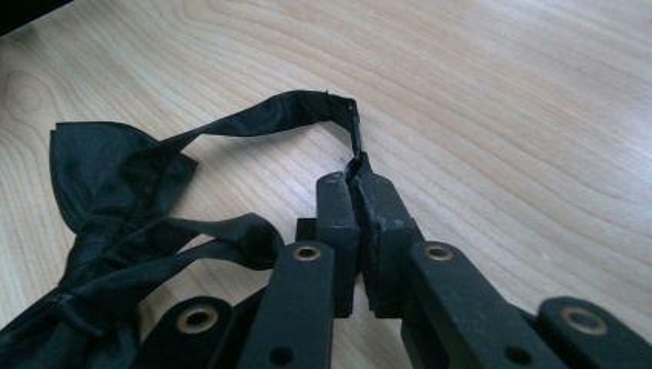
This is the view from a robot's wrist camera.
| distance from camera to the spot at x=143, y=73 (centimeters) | 17 |
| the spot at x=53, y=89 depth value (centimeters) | 17 |
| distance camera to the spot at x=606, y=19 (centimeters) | 15 |
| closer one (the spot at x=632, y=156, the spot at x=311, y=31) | spot at x=632, y=156 |
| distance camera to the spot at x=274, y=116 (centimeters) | 13 |
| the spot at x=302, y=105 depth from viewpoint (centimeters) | 13 |
